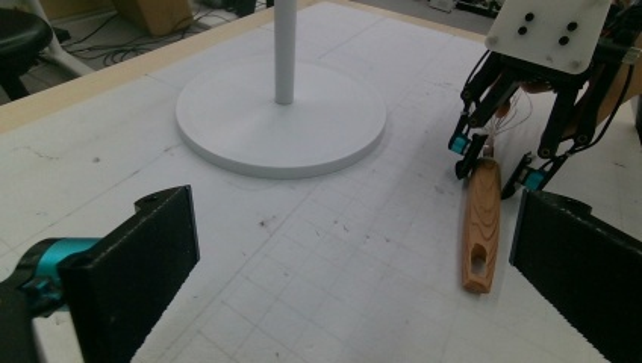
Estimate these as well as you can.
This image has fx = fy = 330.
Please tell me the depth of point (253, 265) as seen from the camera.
around 0.211 meters
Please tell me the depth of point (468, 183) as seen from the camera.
around 0.281 meters
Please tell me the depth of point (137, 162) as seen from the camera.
around 0.271 meters
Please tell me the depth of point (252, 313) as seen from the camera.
around 0.189 meters
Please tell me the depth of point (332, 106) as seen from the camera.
around 0.337 meters
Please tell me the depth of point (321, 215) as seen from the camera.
around 0.245 meters
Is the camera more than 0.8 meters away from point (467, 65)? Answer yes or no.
no
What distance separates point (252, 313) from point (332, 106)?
around 0.219 meters
